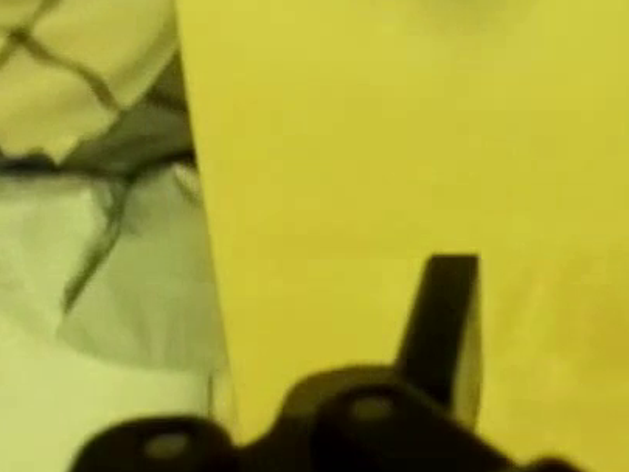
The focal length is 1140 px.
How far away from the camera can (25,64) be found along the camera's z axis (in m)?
0.703

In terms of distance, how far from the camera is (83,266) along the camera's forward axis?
74.4cm

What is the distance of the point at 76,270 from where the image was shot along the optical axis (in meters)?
0.744

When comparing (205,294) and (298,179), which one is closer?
(298,179)

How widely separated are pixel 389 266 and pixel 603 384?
0.224 ft

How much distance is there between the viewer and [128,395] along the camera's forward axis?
0.765 metres

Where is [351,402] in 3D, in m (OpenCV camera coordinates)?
(0.004, 0.017, 0.119)

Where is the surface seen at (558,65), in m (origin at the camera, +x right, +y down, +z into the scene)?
(0.047, -0.033, 0.216)

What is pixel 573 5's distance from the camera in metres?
0.207

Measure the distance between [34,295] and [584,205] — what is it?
21.94 inches

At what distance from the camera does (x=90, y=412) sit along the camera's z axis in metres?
0.772

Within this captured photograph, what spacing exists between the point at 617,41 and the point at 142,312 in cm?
56.0

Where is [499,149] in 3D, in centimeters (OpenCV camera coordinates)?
(3.8, -1.8, 23.1)

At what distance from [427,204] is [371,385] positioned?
12.1cm

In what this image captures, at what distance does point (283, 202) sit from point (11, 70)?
500mm

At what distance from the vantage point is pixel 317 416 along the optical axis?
119mm

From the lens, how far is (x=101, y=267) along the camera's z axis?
742 mm

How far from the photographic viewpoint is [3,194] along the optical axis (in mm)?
747

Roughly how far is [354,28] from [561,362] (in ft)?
0.348
